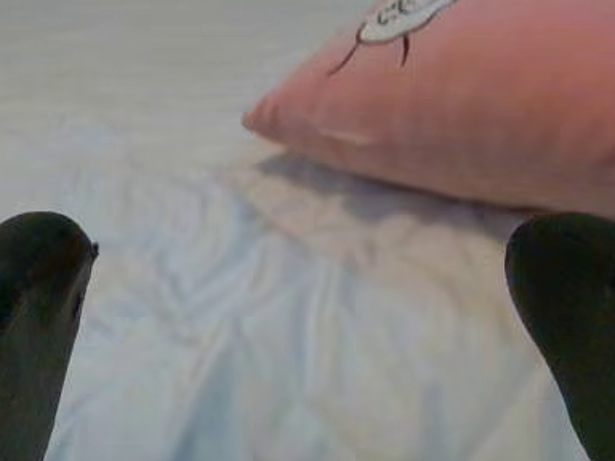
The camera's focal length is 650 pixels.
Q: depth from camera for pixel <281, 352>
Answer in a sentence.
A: The photo places pixel <281, 352> at a depth of 30.6 cm.
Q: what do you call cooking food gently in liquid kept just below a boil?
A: simmering
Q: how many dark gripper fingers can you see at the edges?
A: two fingers
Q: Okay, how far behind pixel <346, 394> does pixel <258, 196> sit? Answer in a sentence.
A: In this image, pixel <258, 196> is behind pixel <346, 394> by roughly 12.4 cm.
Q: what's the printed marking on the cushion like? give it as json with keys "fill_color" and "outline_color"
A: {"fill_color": "white", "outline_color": "black"}
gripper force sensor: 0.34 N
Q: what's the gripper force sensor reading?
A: 0.34 N
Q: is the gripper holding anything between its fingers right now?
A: no, there's nothing gripped between the fingers.
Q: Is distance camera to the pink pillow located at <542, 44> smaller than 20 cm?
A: no
